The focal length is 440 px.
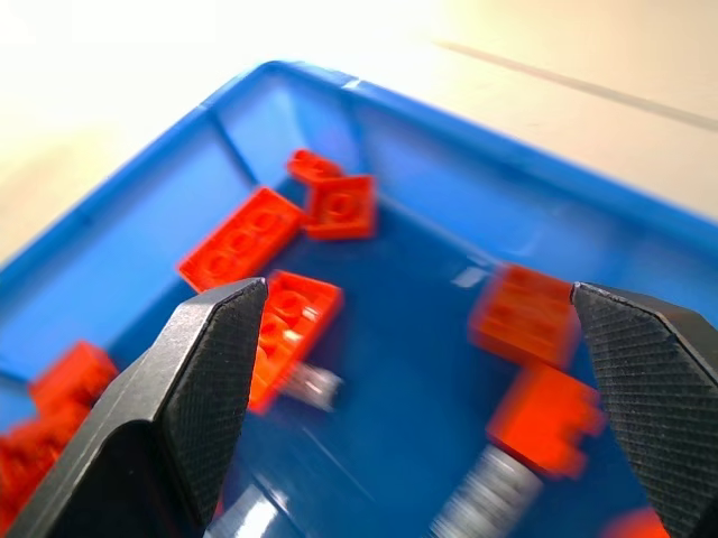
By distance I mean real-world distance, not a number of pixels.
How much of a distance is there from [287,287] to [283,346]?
28mm

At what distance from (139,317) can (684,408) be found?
22.2 cm

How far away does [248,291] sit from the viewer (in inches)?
3.66

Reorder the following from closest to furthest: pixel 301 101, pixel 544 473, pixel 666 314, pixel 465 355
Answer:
pixel 666 314 < pixel 544 473 < pixel 465 355 < pixel 301 101

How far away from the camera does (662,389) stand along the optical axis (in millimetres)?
71

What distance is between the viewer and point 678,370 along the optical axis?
68mm

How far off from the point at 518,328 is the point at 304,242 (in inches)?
4.37

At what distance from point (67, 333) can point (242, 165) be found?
0.119 m

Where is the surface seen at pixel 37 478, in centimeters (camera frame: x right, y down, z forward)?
(-12.0, 8.0, 16.7)

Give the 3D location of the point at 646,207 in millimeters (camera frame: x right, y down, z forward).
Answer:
(84, -17, 125)

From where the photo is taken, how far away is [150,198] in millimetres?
212

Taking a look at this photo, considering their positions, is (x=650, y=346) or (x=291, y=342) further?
(x=291, y=342)

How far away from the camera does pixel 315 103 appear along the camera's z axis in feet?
0.740

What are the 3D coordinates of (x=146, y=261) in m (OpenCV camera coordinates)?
(-0.104, -0.004, 0.222)

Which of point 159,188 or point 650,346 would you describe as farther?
point 159,188

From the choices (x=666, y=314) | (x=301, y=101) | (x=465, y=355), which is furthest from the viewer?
(x=301, y=101)

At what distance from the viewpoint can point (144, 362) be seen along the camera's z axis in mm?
66

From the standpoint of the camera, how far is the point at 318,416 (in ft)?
0.579

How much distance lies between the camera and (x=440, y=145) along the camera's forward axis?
18.5 cm

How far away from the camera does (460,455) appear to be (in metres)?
0.155

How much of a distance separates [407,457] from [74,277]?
0.166 metres

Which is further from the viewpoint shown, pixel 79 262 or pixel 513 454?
pixel 79 262

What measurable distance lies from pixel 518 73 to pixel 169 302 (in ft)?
0.747
